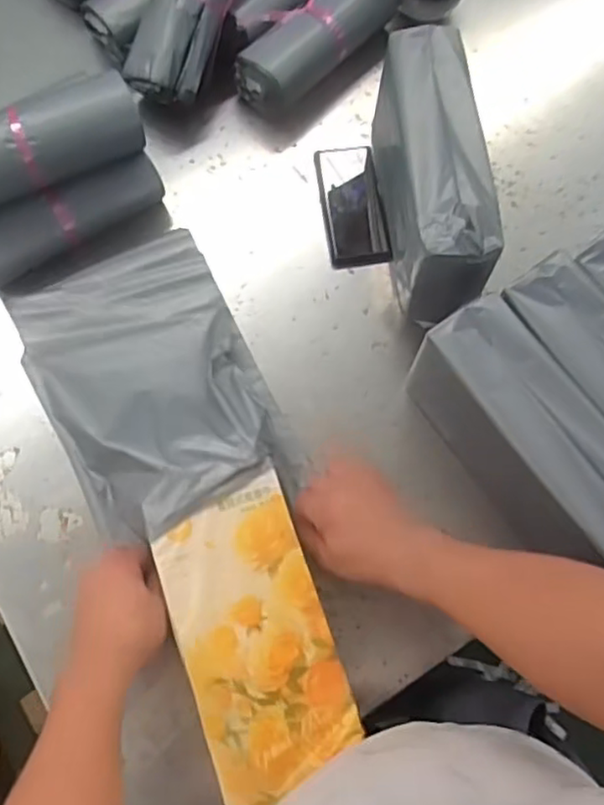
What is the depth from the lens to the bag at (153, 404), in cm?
68.8
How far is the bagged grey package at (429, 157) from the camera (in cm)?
75.1
